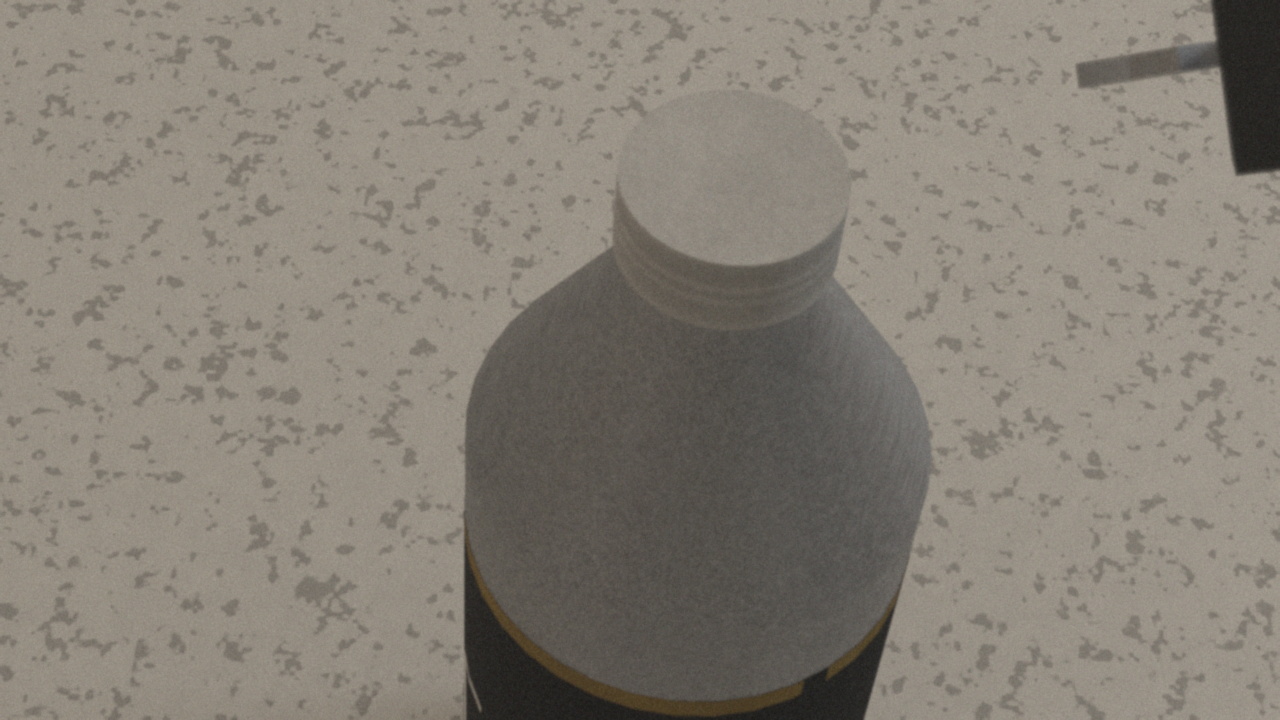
**Is the point at 308,341 or the bottle located at 694,448 the nearer one?
Options: the bottle located at 694,448 | the point at 308,341**
the bottle located at 694,448

**How far into the scene is the point at 1026,205, counting from the camera?
Options: 1.166 meters | 2.461 meters | 0.552 meters**
0.552 meters

**Distance from camera: which is greater, the point at 456,190 or the point at 497,522?
Options: the point at 497,522 | the point at 456,190**
the point at 456,190

